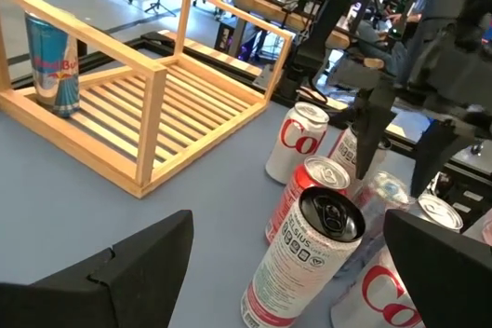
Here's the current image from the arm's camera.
to point at the blue-tabbed can at x=52, y=45 how must the gripper move in left right and up down
Answer:
Left 10.1 inches, up 2.9 inches.
Tell the distance of the fingers tips to the red can at x=319, y=172.
Answer:
8.5 inches.
After going 5 inches forward, am I still short of the blue-tabbed can at x=52, y=45? Reply YES or NO.
Answer:
YES.
How far do the arm's fingertips sit from the silver can at x=383, y=195?
Answer:
9.4 inches.
